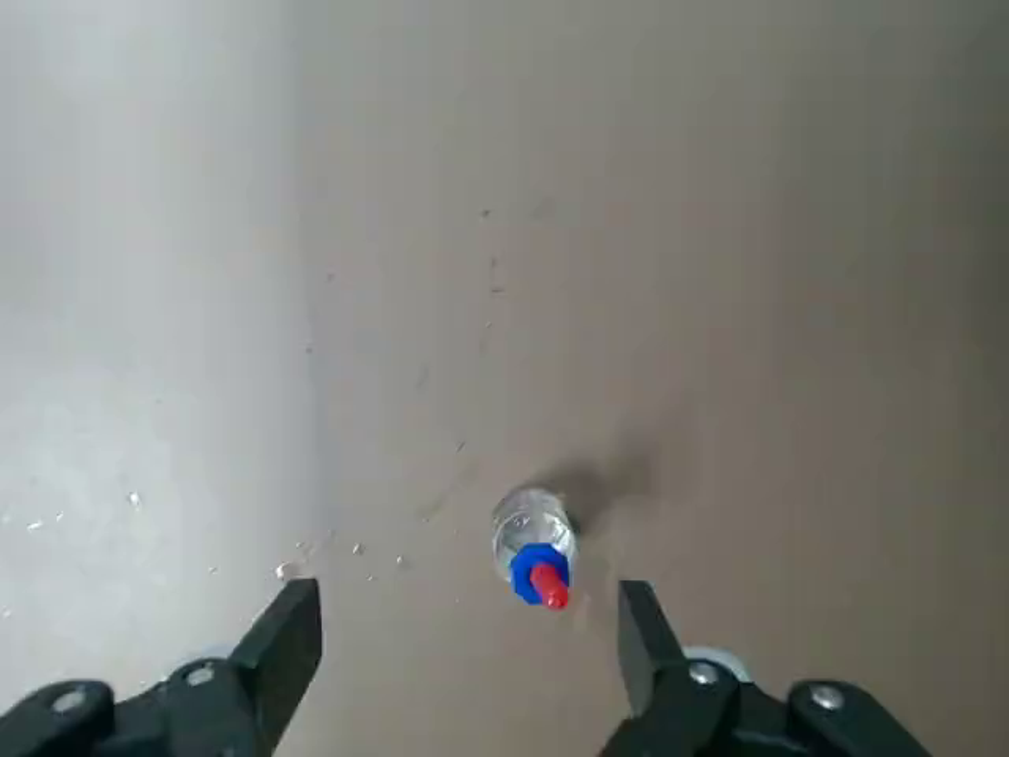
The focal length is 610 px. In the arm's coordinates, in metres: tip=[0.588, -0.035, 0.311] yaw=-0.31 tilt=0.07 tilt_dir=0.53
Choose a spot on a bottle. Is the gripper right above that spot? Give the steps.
Bottle: pixel (533, 543)
Going straight down, the gripper lands at: (478, 428)
Gap right in the picture ~ 0.032 m
Gap up in the picture ~ -0.058 m
Picture right, in the arm's axes = (cos(yaw), sin(yaw)) = (cos(-0.31), sin(-0.31)) = (0.952, -0.305)
Picture up, in the arm's axes = (-sin(yaw), cos(yaw)) = (0.305, 0.952)
Move = gap right * picture right + gap up * picture up = 0.032 * (0.952, -0.305) + (-0.058) * (0.305, 0.952) = (0.013, -0.065) m
Goal = tip + move = (0.588, -0.035) + (0.013, -0.065) = (0.601, -0.100) m
Distance to move = sqrt(0.013**2 + (-0.065)**2) = 0.066 m
Lined up (within 0.02 m)? 0.066 >= 0.02, so no
